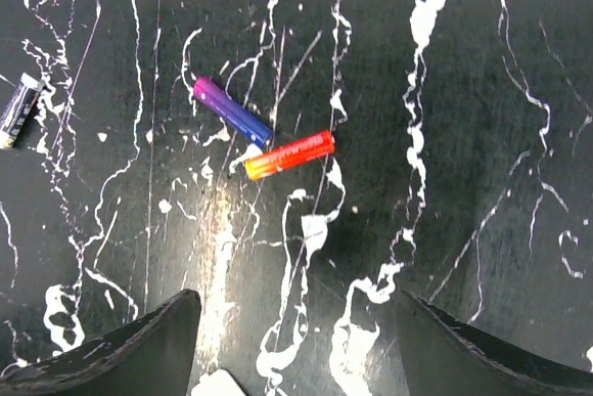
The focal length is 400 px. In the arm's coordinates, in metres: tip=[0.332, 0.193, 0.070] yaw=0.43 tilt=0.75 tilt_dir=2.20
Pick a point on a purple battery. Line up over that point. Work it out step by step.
Purple battery: pixel (259, 133)
Going straight down, the gripper lands at: (319, 272)
Gap right in the image ≈ -0.026 m
Gap up in the image ≈ 0.067 m
Image right, in the arm's axes = (cos(yaw), sin(yaw)) = (cos(0.43), sin(0.43)) = (0.909, 0.417)
Image up, in the arm's axes = (-sin(yaw), cos(yaw)) = (-0.417, 0.909)
Move = gap right × image right + gap up × image up = -0.026 × (0.909, 0.417) + 0.067 × (-0.417, 0.909) = (-0.052, 0.050) m
Target = tip + move = (0.332, 0.193) + (-0.052, 0.050) = (0.280, 0.243) m
Length of the move = √((-0.052)² + 0.050²) = 0.072 m
Lined up before the move (within 0.02 m)? 0.072 ≥ 0.02, so no
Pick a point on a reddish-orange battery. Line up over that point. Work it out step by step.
Reddish-orange battery: pixel (317, 145)
Going straight down, the gripper lands at: (319, 272)
Gap right in the image ≈ 0.001 m
Gap up in the image ≈ 0.061 m
Image right, in the arm's axes = (cos(yaw), sin(yaw)) = (cos(0.43), sin(0.43)) = (0.909, 0.417)
Image up, in the arm's axes = (-sin(yaw), cos(yaw)) = (-0.417, 0.909)
Move = gap right × image right + gap up × image up = 0.001 × (0.909, 0.417) + 0.061 × (-0.417, 0.909) = (-0.025, 0.056) m
Target = tip + move = (0.332, 0.193) + (-0.025, 0.056) = (0.307, 0.249) m
Length of the move = √((-0.025)² + 0.056²) = 0.061 m
Lined up before the move (within 0.02 m)? 0.061 ≥ 0.02, so no
